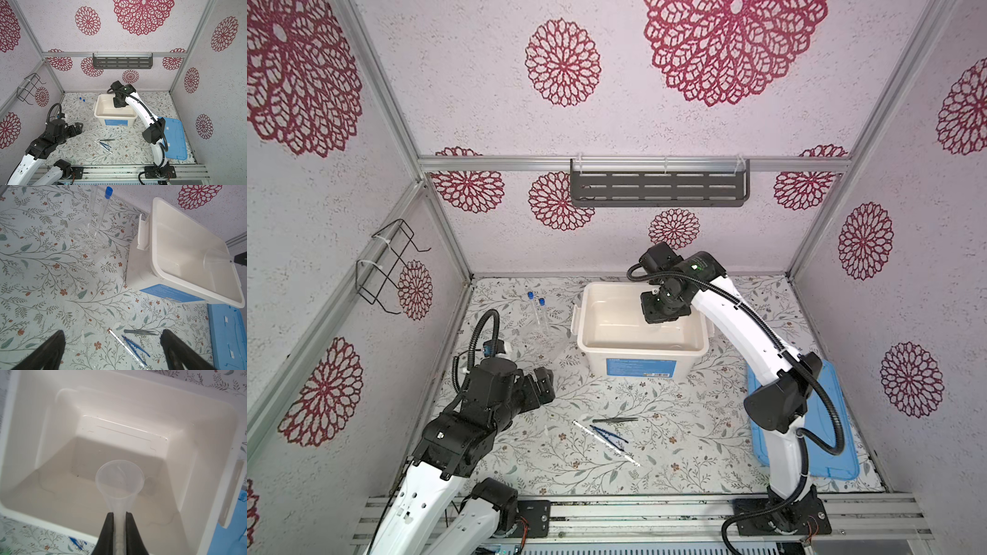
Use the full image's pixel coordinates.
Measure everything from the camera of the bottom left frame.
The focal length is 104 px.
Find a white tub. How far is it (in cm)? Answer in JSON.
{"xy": [133, 398], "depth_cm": 18.6}
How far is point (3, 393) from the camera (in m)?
0.322
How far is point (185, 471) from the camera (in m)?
0.209
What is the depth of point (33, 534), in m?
0.339
